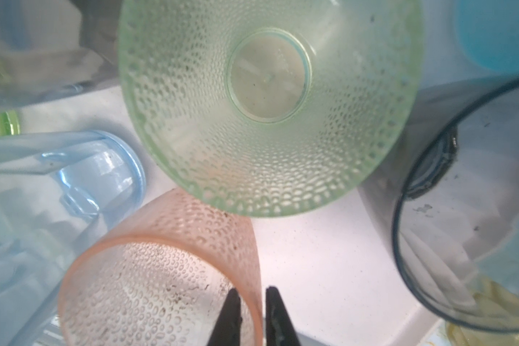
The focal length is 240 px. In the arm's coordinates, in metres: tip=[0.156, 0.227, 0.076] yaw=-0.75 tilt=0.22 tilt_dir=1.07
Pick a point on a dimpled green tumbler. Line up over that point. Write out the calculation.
Dimpled green tumbler: pixel (271, 45)
Going straight down, the gripper lands at: (252, 218)
Error right in the image ≈ 0.009 m
Error up in the image ≈ 0.097 m
Image right, in the arm's axes = (cos(yaw), sin(yaw)) = (cos(-0.75), sin(-0.75)) = (0.732, -0.682)
Image up, in the arm's axes = (-sin(yaw), cos(yaw)) = (0.682, 0.732)
Move = error right × image right + error up × image up = 0.009 × (0.732, -0.682) + 0.097 × (0.682, 0.732) = (0.073, 0.065) m
Target = tip + move = (0.156, 0.227) + (0.073, 0.065) = (0.229, 0.292) m
Length of the move = √(0.073² + 0.065²) = 0.098 m
Lined up before moving (within 0.02 m)? 0.098 ≥ 0.02, so no
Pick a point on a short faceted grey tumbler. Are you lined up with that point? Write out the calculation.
Short faceted grey tumbler: pixel (471, 191)
Going straight down, the gripper lands at: (252, 218)
Error right in the image ≈ 0.131 m
Error up in the image ≈ 0.021 m
Image right, in the arm's axes = (cos(yaw), sin(yaw)) = (cos(-0.75), sin(-0.75)) = (0.732, -0.682)
Image up, in the arm's axes = (-sin(yaw), cos(yaw)) = (0.682, 0.732)
Move = error right × image right + error up × image up = 0.131 × (0.732, -0.682) + 0.021 × (0.682, 0.732) = (0.110, -0.074) m
Target = tip + move = (0.156, 0.227) + (0.110, -0.074) = (0.266, 0.153) m
Length of the move = √(0.110² + (-0.074)²) = 0.133 m
Lined up (within 0.02 m)? 0.133 ≥ 0.02, so no
